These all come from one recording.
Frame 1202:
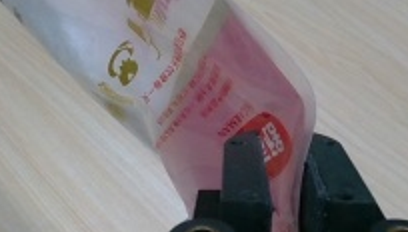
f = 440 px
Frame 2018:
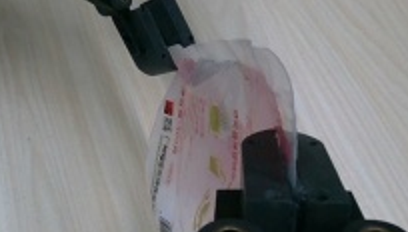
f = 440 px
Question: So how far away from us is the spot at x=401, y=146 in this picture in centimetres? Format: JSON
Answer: {"result_cm": 33}

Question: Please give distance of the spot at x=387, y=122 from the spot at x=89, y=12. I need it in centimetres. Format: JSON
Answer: {"result_cm": 26}

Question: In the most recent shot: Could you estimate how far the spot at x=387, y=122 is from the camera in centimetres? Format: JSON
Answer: {"result_cm": 34}

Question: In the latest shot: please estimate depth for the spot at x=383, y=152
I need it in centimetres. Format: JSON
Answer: {"result_cm": 33}

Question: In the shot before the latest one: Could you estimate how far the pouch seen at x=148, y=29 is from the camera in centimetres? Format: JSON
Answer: {"result_cm": 14}

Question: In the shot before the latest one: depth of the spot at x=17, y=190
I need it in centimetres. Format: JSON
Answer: {"result_cm": 33}

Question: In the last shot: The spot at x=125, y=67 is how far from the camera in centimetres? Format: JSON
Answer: {"result_cm": 34}

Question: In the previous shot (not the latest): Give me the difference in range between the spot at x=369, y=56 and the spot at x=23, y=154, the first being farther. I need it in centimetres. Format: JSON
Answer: {"result_cm": 9}

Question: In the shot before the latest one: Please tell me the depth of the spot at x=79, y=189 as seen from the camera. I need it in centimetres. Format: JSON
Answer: {"result_cm": 33}

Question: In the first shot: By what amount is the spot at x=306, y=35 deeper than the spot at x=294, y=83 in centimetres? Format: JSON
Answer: {"result_cm": 35}

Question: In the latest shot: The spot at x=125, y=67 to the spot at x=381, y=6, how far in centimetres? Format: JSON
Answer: {"result_cm": 24}

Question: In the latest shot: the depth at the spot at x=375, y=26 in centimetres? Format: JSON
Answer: {"result_cm": 38}

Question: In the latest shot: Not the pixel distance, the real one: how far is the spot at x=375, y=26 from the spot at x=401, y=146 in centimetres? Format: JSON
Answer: {"result_cm": 12}

